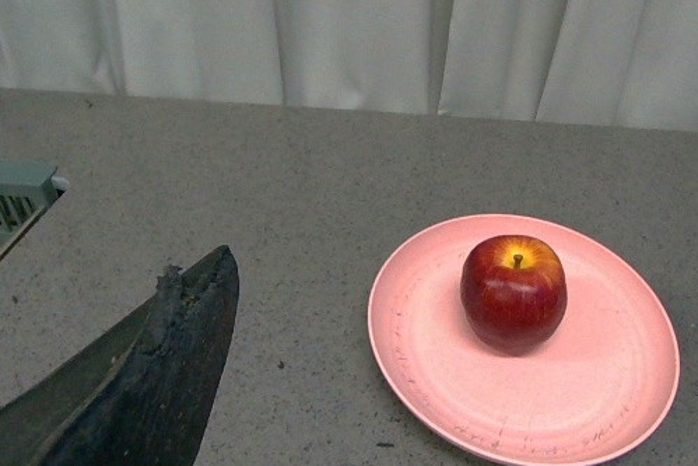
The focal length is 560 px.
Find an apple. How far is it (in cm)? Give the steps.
Pixel: (512, 276)
Edges: (514, 235), (514, 353)
Size in pixels = 353 − 235 = 118 px
True size ≈ 8.3 cm
Distance = focal length × true size ÷ size in pixels = 560 × 8.3 ÷ 118 = 39.4 cm
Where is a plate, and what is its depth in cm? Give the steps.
Pixel: (571, 405)
Edges: (371, 291), (675, 392)
Size in pixels = √((675 − 371)² + (392 − 291)²) = 320 px
True size ≈ 22.2 cm
Distance = focal length × true size ÷ size in pixels = 560 × 22.2 ÷ 320 = 38.9 cm
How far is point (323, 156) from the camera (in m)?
0.632
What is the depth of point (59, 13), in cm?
66.8
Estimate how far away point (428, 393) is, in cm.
38.2
